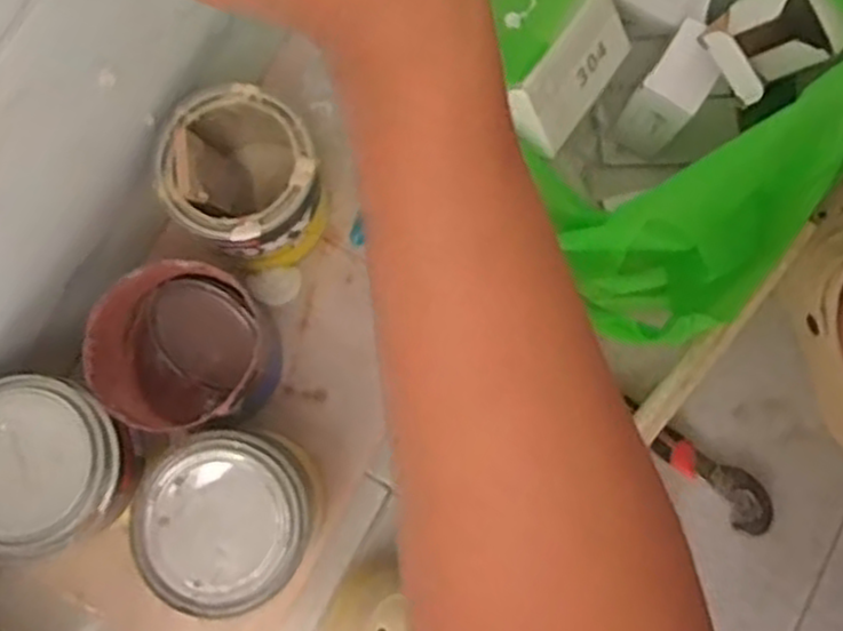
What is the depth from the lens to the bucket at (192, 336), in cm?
58.7
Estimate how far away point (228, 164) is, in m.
0.568
